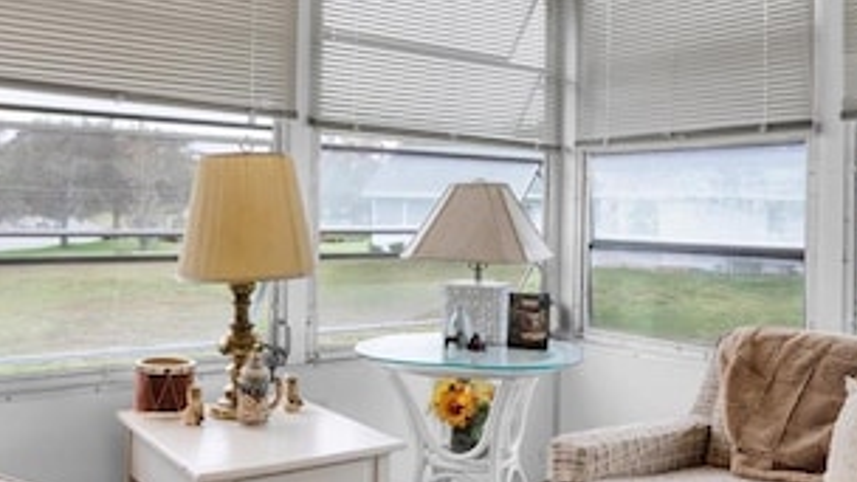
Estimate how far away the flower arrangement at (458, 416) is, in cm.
300.0
